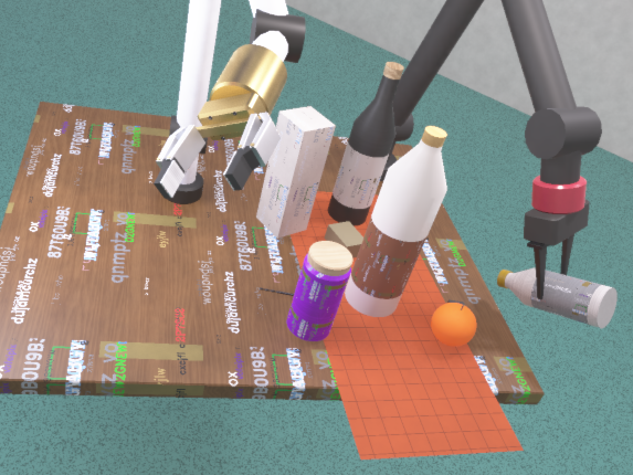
The z-distance from the camera to the jar at (319, 291) is 0.91 m.
Looking through the camera, the box at (294, 170) is about 1.07 m away.
Along the camera's viewing axis, the bottle at (366, 152) is 1.14 m out.
